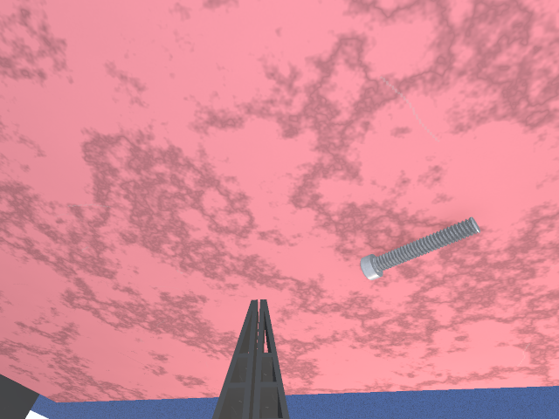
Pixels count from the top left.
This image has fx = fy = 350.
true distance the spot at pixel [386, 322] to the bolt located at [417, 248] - 8.1 centimeters.
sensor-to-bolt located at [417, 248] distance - 16.3 centimeters.
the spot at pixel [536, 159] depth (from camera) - 13.4 centimeters.
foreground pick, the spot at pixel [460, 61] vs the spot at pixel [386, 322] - The spot at pixel [460, 61].
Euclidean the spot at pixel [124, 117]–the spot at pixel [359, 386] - 27.3 centimeters.
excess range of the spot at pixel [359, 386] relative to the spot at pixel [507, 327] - 8.2 centimeters.
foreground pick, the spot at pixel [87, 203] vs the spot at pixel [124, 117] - The spot at pixel [124, 117].
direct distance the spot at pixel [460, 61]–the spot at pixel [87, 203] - 18.0 centimeters.
